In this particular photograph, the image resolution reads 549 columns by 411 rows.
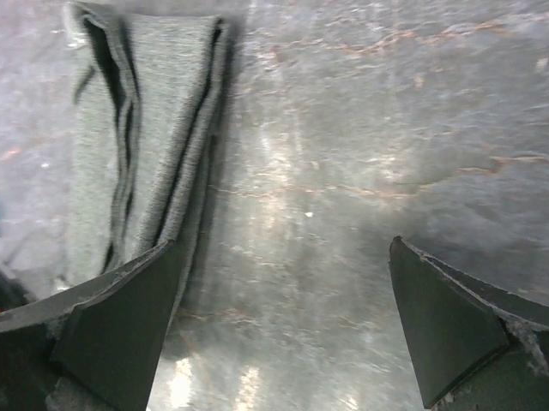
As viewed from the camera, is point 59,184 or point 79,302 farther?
point 59,184

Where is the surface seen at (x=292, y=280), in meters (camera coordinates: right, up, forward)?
(0.009, -0.038, 0.189)

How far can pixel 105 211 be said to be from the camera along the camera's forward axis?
0.313m

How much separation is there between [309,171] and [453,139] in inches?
2.60

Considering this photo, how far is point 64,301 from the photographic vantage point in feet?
0.286

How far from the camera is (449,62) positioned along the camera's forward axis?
0.134 metres

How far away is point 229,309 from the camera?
22.1 cm

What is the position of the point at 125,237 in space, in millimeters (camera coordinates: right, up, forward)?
(-116, -25, 294)

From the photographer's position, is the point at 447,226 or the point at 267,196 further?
the point at 267,196

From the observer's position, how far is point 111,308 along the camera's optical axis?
0.093m

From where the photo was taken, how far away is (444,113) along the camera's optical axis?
0.136 metres

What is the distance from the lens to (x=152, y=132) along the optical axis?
259 mm

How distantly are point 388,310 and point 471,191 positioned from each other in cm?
6.0

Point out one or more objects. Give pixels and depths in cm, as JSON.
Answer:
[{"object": "napkin", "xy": [144, 129], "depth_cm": 26.6}]

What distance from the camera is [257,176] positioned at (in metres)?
0.199

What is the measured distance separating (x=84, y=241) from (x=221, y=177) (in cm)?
19.4

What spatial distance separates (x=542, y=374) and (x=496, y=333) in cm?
1.3

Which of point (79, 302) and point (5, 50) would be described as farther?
point (5, 50)
